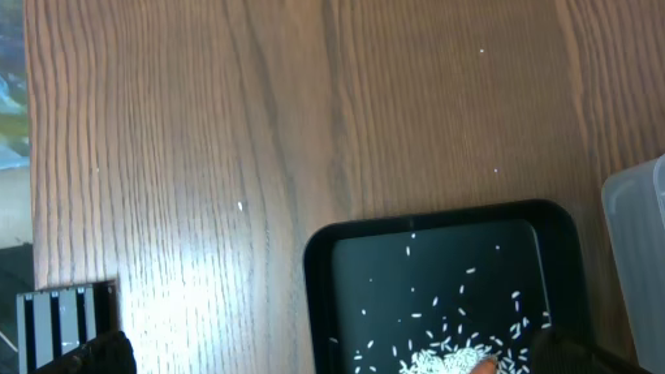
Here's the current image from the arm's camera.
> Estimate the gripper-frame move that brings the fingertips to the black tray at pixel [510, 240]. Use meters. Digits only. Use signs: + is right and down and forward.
0.138, 0.094, 0.206
